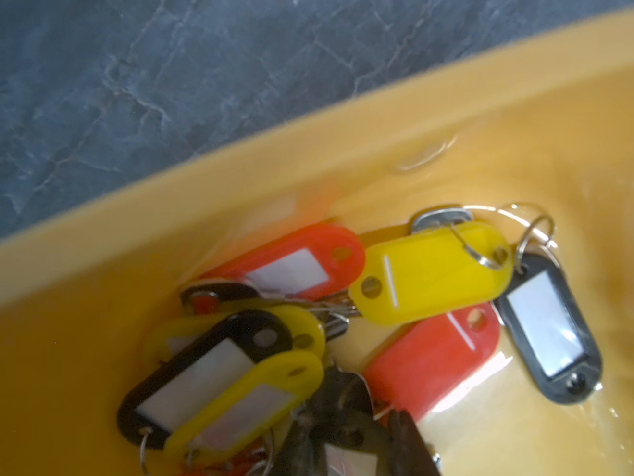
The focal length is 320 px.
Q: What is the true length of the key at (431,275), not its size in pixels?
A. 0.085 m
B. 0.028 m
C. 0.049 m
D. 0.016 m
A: C
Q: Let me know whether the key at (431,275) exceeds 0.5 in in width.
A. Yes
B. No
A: A
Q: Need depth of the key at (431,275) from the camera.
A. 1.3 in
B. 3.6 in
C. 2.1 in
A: B
